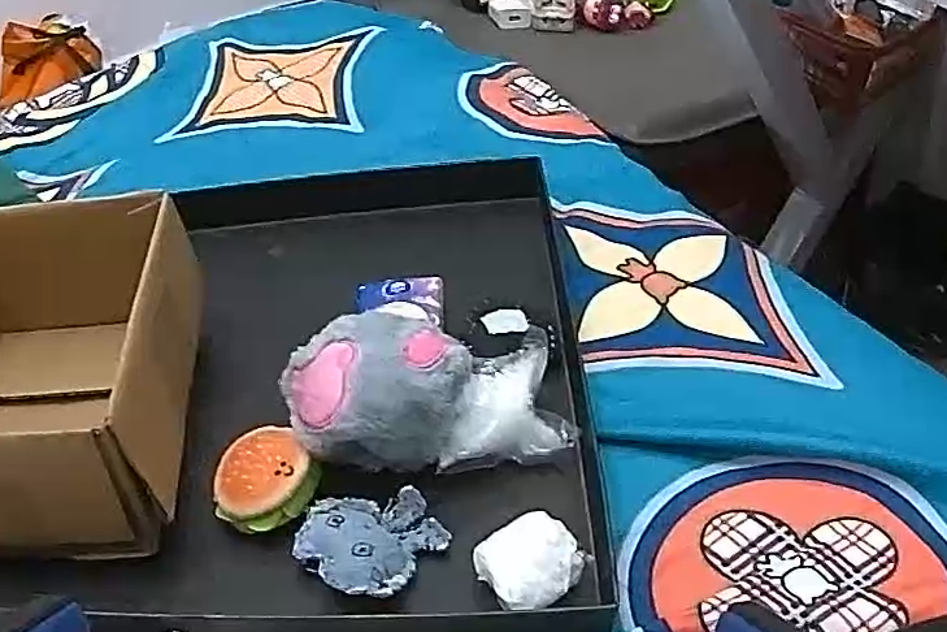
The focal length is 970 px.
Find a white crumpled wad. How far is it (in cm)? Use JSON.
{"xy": [530, 562], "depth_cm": 40.9}
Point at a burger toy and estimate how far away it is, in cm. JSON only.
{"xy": [264, 477], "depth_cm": 45.0}
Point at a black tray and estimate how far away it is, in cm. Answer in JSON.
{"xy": [229, 607], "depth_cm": 42.9}
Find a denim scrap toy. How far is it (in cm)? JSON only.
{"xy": [365, 542], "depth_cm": 43.1}
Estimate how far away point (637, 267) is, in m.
0.571
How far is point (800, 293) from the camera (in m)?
0.544
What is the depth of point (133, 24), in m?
1.715
